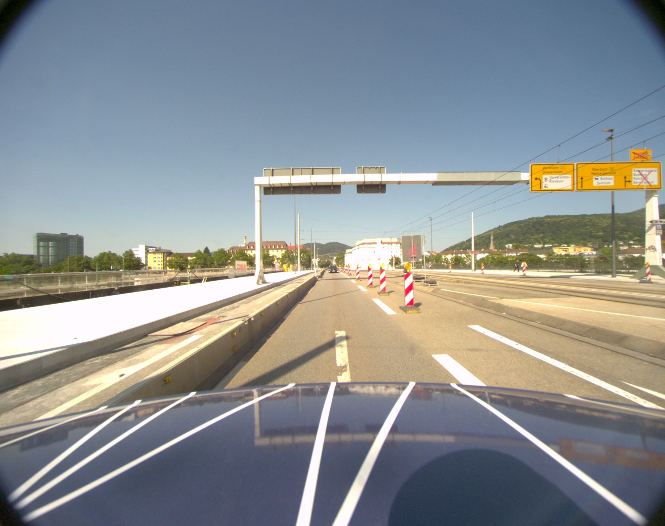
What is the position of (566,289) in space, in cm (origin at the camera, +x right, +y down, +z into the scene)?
(1082, 109, 1085)

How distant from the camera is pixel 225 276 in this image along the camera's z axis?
23.1 meters

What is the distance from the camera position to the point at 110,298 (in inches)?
410

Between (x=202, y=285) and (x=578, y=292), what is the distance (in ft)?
67.2

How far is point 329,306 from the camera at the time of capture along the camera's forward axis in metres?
9.02

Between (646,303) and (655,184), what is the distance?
1759 centimetres

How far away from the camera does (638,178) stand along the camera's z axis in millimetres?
16547

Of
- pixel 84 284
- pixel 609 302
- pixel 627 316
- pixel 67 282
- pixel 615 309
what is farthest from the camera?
pixel 84 284

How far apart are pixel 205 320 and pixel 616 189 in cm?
2682

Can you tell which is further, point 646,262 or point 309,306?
point 646,262

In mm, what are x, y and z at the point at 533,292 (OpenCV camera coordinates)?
(8538, 1159, 9974)

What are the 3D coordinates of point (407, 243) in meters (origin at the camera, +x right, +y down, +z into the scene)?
(5.55, -1.69, 17.65)

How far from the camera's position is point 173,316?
7196mm

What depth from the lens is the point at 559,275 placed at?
2415 cm

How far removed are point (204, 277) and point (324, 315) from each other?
1546 centimetres

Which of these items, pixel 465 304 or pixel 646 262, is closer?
pixel 465 304

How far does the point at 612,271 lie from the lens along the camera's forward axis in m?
19.3

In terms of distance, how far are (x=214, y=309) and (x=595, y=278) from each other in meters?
29.3

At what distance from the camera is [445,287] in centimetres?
1265

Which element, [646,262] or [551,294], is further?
[646,262]

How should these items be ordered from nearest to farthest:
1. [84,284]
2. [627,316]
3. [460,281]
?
[627,316], [84,284], [460,281]

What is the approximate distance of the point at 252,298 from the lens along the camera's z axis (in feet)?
41.4

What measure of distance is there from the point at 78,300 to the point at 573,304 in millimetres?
18342
